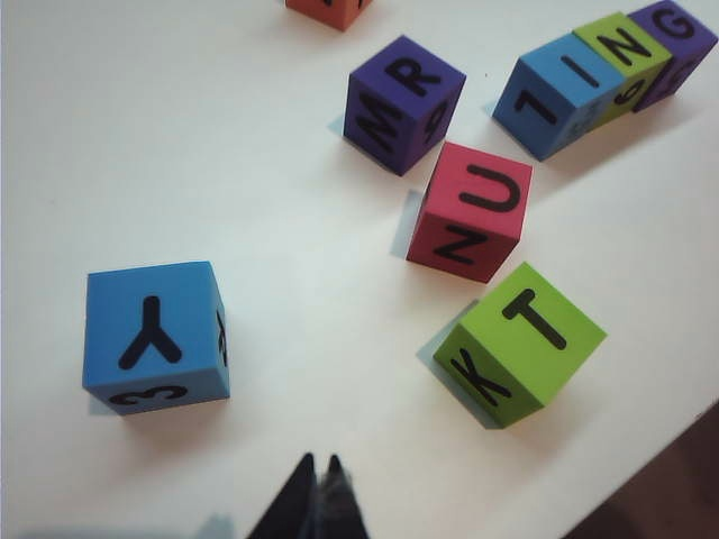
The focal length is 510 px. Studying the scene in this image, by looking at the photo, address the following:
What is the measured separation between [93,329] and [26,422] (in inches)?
2.74

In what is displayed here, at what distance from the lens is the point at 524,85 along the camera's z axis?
32.9 centimetres

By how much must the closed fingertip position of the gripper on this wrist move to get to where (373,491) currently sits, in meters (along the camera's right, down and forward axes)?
(0.011, 0.065, 0.144)

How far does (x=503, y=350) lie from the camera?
0.743 feet

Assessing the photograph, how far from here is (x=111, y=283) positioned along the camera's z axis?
0.218 metres

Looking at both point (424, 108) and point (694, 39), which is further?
point (694, 39)

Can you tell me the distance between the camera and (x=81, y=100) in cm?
32.6

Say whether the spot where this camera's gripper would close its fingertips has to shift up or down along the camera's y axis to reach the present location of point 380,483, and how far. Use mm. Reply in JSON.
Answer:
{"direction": "down", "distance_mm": 62}

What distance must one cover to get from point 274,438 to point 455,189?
0.154 m

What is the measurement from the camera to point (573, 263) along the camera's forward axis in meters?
0.314

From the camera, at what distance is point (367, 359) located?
26.8 centimetres

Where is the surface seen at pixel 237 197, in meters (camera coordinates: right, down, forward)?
(-0.079, -0.044, 0.306)

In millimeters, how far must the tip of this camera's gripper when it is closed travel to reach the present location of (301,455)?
157

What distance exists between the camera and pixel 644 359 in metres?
0.289

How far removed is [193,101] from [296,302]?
0.160 metres

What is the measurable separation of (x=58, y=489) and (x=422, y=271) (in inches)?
8.13

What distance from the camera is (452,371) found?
0.265 metres

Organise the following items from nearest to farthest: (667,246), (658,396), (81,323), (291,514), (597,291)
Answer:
(291,514)
(81,323)
(658,396)
(597,291)
(667,246)

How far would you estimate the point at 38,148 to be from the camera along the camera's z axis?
0.305 metres

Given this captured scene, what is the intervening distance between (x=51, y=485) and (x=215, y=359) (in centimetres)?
9.7

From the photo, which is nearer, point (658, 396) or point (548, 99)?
point (658, 396)

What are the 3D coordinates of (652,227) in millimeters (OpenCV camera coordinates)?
(185, -28, 335)

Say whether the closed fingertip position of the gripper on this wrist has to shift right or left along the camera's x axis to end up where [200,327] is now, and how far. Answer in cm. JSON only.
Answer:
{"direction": "left", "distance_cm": 6.1}

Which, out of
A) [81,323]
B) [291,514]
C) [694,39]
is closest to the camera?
[291,514]

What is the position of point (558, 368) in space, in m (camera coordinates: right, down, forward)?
(0.084, 0.043, 0.226)

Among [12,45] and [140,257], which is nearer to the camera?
[140,257]

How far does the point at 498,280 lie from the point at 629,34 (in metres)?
0.199
